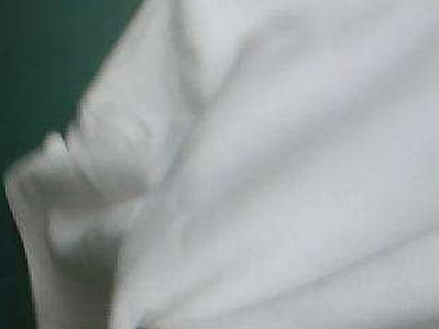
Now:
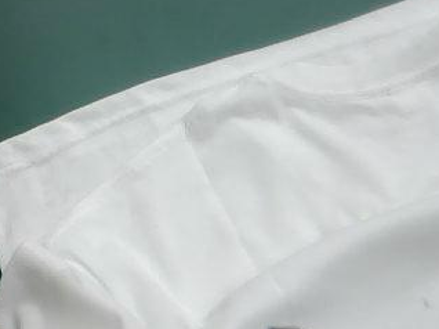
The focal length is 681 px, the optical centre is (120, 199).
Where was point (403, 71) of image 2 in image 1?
out of view
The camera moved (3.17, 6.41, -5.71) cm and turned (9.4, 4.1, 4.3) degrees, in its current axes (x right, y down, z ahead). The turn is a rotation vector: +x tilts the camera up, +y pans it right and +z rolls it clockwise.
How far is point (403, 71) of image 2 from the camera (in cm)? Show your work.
Same point in image 1: out of view, so can't triangulate
Estimated depth ≈ 44.1 cm
